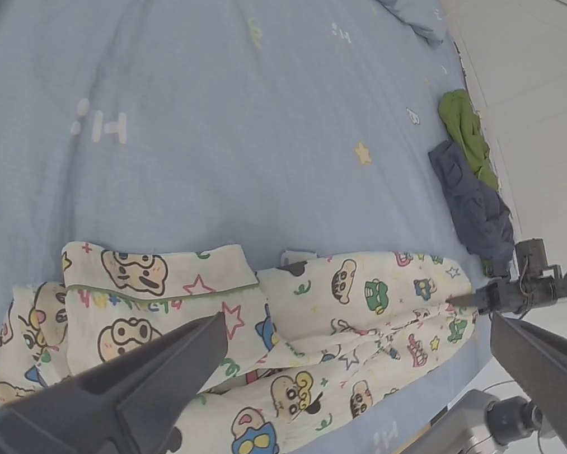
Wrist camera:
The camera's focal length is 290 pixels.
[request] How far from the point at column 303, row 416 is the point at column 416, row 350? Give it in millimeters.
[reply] 191
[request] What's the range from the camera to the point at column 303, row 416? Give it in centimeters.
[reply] 25.1
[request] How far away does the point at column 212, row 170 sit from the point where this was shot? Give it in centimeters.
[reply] 27.5
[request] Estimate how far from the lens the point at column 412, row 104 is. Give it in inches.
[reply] 21.6
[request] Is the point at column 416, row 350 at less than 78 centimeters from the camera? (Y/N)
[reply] Y
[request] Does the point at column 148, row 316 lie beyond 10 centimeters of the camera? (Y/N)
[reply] Y
